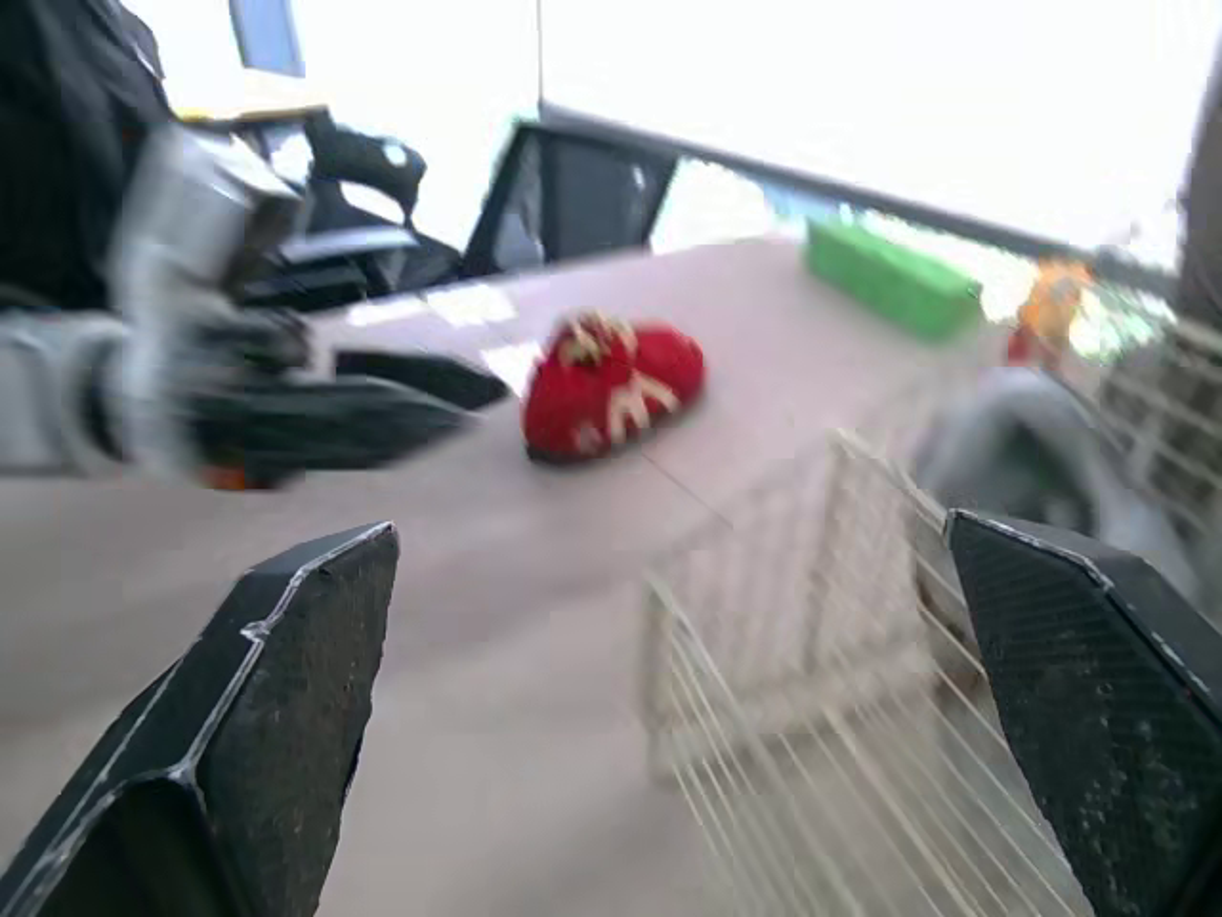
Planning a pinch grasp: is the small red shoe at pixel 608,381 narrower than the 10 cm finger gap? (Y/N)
Y
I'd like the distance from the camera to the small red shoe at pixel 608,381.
Looks like 43.5 cm.
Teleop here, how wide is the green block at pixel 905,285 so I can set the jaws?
I'd estimate 5.7 cm.
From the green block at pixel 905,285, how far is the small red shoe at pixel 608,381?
Approximately 34.3 cm.
